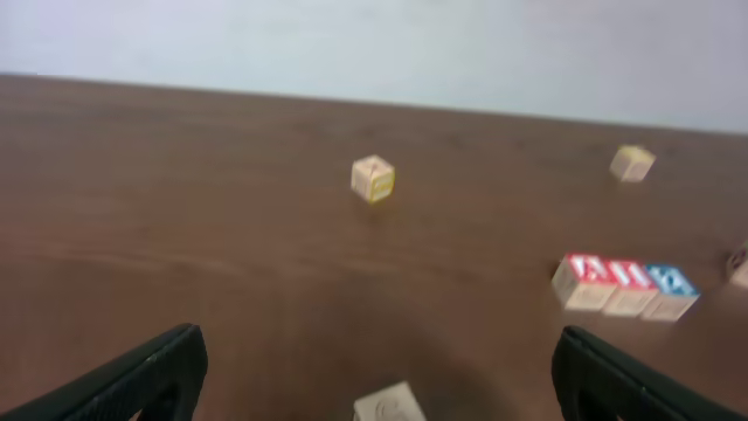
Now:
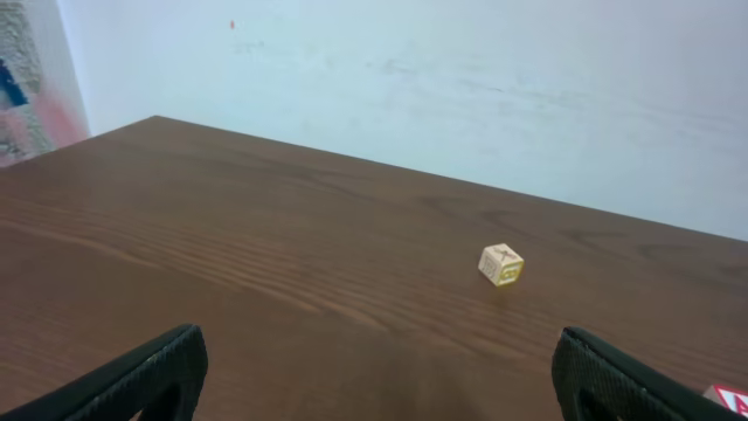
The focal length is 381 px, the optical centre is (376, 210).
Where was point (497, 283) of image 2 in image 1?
[370, 200]
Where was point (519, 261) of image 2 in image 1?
[388, 173]
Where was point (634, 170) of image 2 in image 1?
[499, 65]
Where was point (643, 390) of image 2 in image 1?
on the gripper
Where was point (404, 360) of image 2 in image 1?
[270, 300]
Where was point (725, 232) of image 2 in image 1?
[579, 116]
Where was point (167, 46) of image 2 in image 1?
out of view
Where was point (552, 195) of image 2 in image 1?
[427, 102]
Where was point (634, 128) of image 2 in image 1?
[493, 19]
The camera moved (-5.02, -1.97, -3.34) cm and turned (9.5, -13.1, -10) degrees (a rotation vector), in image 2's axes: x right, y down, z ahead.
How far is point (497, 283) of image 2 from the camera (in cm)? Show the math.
Same point in image 1: (370, 200)
Lens distortion: small
With the camera's turn undone = (370, 200) rotated by (-9.5, 13.1, 10) degrees = (455, 271)
Shift in x = 455 - 497 = -42 px
Pixels from centre = 455 - 376 = 79 px
Depth = (focal length × move right - pixels from centre × move ahead) / shift = (381 × (-5.02) - 79 × (-3.34)) / (-42) = (-1912.62 - (-263.86)) / (-42) = -1648.76 / (-42) = 39.3 cm
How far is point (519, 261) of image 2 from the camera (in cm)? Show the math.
Same point in image 1: (388, 173)
Lens distortion: small
With the camera's turn undone = (388, 173) rotated by (-9.5, 13.1, 10) degrees = (478, 247)
Shift in x = 478 - 519 = -41 px
Pixels from centre = 478 - 376 = 102 px
Depth = (focal length × move right - pixels from centre × move ahead) / shift = (381 × (-5.02) - 102 × (-3.34)) / (-41) = (-1912.62 - (-340.68)) / (-41) = -1571.94 / (-41) = 38.3 cm
